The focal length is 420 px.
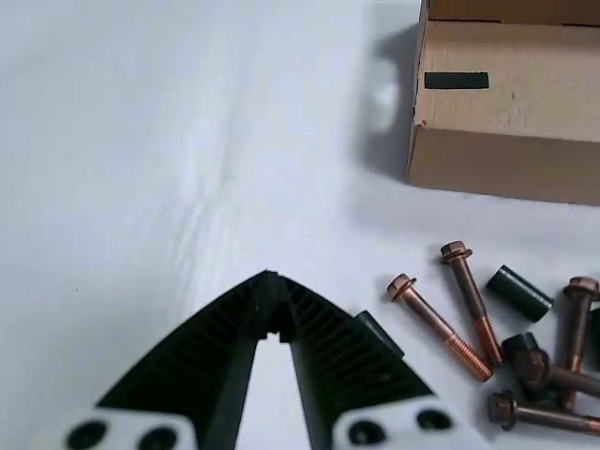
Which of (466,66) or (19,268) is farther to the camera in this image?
(466,66)

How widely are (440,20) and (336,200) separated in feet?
0.713

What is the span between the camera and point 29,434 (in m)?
0.247

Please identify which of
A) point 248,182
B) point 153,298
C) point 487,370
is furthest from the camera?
point 248,182

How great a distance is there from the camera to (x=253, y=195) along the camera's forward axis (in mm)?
317

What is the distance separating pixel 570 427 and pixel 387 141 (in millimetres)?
216

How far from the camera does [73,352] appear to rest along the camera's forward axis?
0.269 m

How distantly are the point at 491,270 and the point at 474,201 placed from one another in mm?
52

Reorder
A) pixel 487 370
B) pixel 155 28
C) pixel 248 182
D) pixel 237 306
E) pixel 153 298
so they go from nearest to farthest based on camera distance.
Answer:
pixel 237 306 → pixel 487 370 → pixel 153 298 → pixel 248 182 → pixel 155 28

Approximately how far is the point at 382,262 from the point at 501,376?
94mm

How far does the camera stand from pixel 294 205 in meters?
0.309

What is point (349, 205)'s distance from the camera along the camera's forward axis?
0.305 metres

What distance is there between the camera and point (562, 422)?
0.216m

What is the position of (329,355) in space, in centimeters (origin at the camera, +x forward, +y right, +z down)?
(9.7, 0.7, 3.0)

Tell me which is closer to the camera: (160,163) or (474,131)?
(474,131)

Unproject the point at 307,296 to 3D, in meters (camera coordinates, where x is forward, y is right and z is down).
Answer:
(0.121, 0.002, 0.020)

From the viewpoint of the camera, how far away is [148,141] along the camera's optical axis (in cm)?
35.7

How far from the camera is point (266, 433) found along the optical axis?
0.777 ft

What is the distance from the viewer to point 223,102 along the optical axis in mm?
371

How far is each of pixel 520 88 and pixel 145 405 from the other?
361mm

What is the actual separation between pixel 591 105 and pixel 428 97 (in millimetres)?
121

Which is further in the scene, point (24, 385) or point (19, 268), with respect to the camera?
point (19, 268)

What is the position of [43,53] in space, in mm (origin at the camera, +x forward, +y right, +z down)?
(435, -264, -176)
